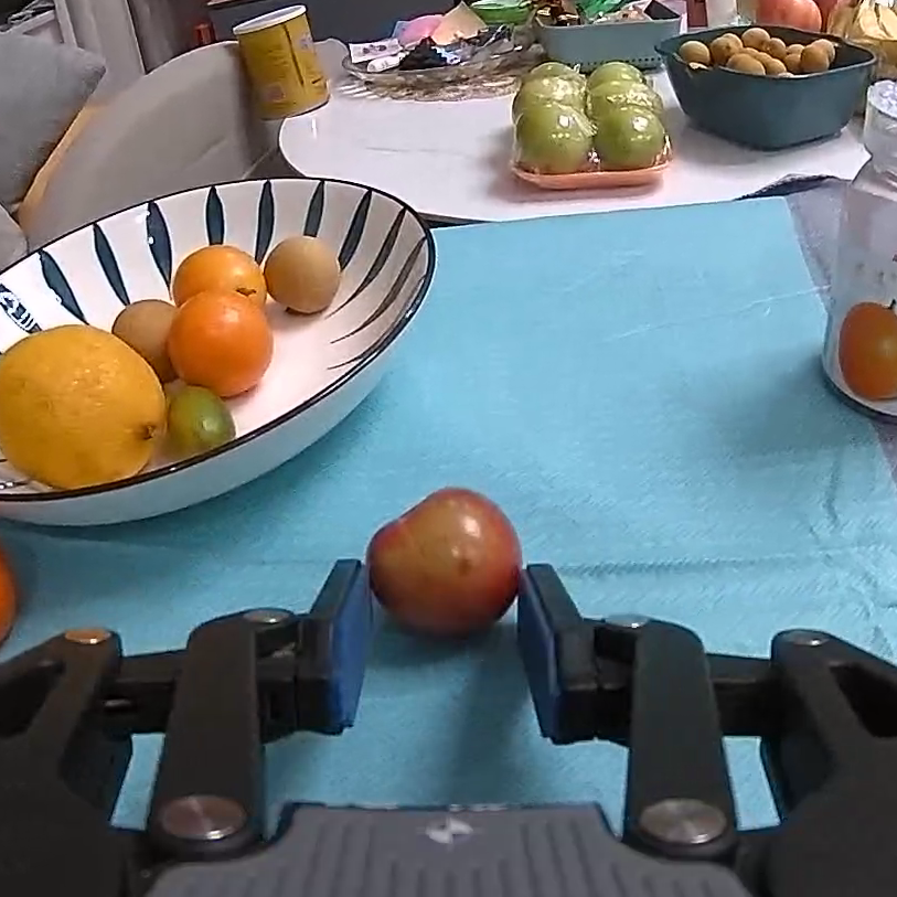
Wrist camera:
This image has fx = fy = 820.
Measured horizontally, which is nearer the right border of the photo: the lemon or the red-green apple?
Options: the lemon | the red-green apple
the red-green apple
If the photo is rotated 180 degrees, on which side of the red-green apple does the lemon appear, right or left?
Options: left | right
right
If the photo is revealed on screen with an upward wipe, which of the red-green apple or the lemon shows up first?
Options: the lemon | the red-green apple
the red-green apple
